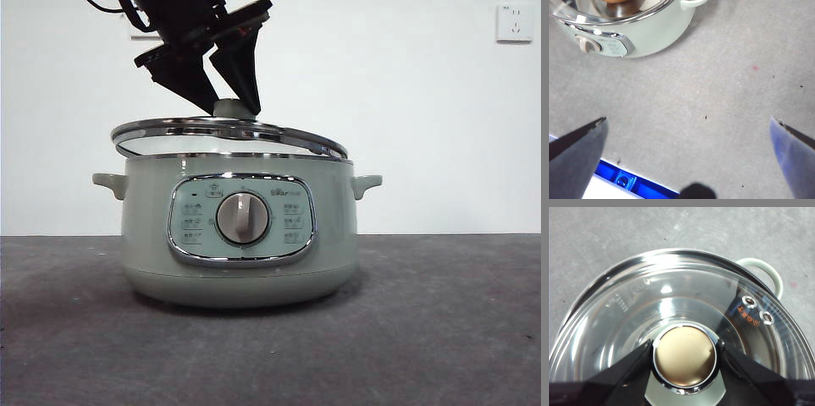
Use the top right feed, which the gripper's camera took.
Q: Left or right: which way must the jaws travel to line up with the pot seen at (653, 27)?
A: Left.
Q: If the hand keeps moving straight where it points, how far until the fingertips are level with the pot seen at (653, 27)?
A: 23.8 cm.
